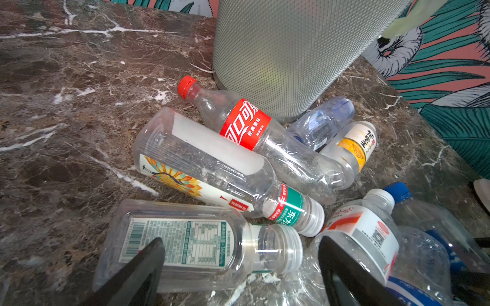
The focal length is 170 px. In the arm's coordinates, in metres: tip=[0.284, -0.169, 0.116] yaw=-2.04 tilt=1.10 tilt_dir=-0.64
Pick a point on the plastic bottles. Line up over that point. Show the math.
Plastic bottles: pixel (212, 158)
Where the gripper would land: (220, 255)
Gap right in the picture ~ -0.013 m
Gap up in the picture ~ 0.074 m
Picture right, in the arm's axes = (cos(yaw), sin(yaw)) = (cos(-2.04), sin(-2.04)) = (-0.452, -0.892)
Picture up, in the arm's axes = (-sin(yaw), cos(yaw)) = (0.892, -0.452)
Move = gap right * picture right + gap up * picture up = -0.013 * (-0.452, -0.892) + 0.074 * (0.892, -0.452) = (0.072, -0.022) m
Goal = tip + move = (0.284, -0.169) + (0.072, -0.022) = (0.356, -0.191) m
Distance to move = sqrt(0.072**2 + (-0.022)**2) = 0.075 m
Lined up to begin with (within 0.02 m)? 0.075 >= 0.02, so no
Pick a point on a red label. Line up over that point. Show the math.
Red label: pixel (246, 124)
Where the gripper would land: (220, 255)
Gap right in the picture ~ 0.025 m
Gap up in the picture ~ 0.127 m
Picture right, in the arm's axes = (cos(yaw), sin(yaw)) = (cos(-2.04), sin(-2.04)) = (-0.452, -0.892)
Picture up, in the arm's axes = (-sin(yaw), cos(yaw)) = (0.892, -0.452)
Move = gap right * picture right + gap up * picture up = 0.025 * (-0.452, -0.892) + 0.127 * (0.892, -0.452) = (0.102, -0.080) m
Goal = tip + move = (0.284, -0.169) + (0.102, -0.080) = (0.386, -0.249) m
Distance to move = sqrt(0.102**2 + (-0.080)**2) = 0.130 m
Lined up to begin with (within 0.02 m)? 0.130 >= 0.02, so no
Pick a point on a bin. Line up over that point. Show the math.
Bin: pixel (286, 53)
Where the gripper would land: (220, 255)
Gap right in the picture ~ 0.059 m
Gap up in the picture ~ 0.197 m
Picture right, in the arm's axes = (cos(yaw), sin(yaw)) = (cos(-2.04), sin(-2.04)) = (-0.452, -0.892)
Picture up, in the arm's axes = (-sin(yaw), cos(yaw)) = (0.892, -0.452)
Move = gap right * picture right + gap up * picture up = 0.059 * (-0.452, -0.892) + 0.197 * (0.892, -0.452) = (0.149, -0.142) m
Goal = tip + move = (0.284, -0.169) + (0.149, -0.142) = (0.433, -0.311) m
Distance to move = sqrt(0.149**2 + (-0.142)**2) = 0.206 m
Lined up to begin with (within 0.02 m)? 0.206 >= 0.02, so no
